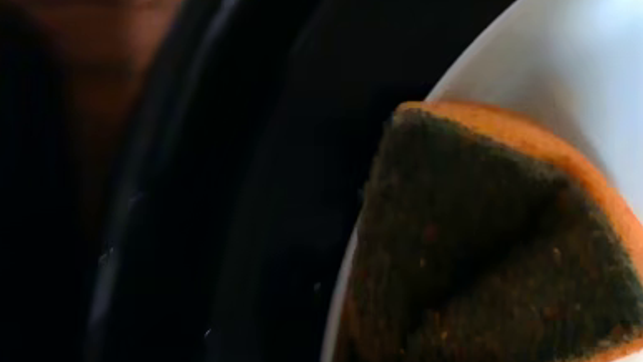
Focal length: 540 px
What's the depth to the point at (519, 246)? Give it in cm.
8.8

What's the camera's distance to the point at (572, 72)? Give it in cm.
10.5

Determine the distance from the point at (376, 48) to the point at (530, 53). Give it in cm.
3.2

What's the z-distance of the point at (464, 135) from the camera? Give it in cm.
8.8

